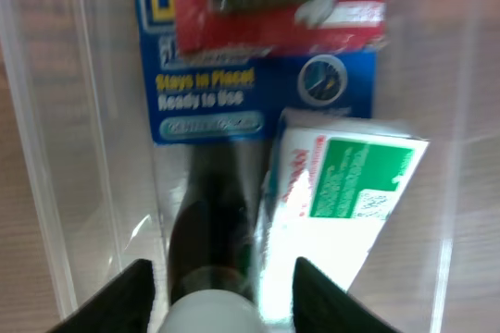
What's the sideways correction so the jaws line up with the blue-printed pack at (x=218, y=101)?
0.002 m to the right
My fingers vs the container at (x=108, y=179): how far apart, left to right?
0.060 m to the left
Question for the scene: gripper goes 0.028 m ahead in its facing direction — is the blue-printed pack still beyond it? Write 1 for yes and 0 for no.
1
Along the direction of approach, how far does the container at (x=108, y=179) lie ahead of the tips?
0.079 m
